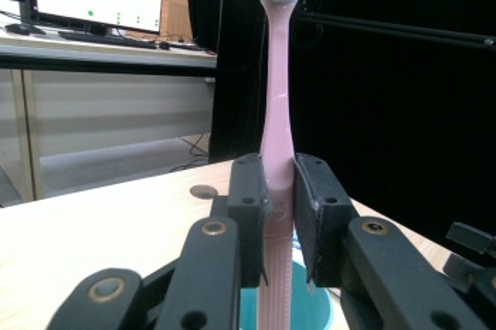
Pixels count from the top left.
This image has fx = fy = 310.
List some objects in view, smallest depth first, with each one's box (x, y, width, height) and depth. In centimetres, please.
1. black computer mouse: [4, 23, 41, 12], 125.3 cm
2. black keyboard: [58, 31, 99, 19], 150.6 cm

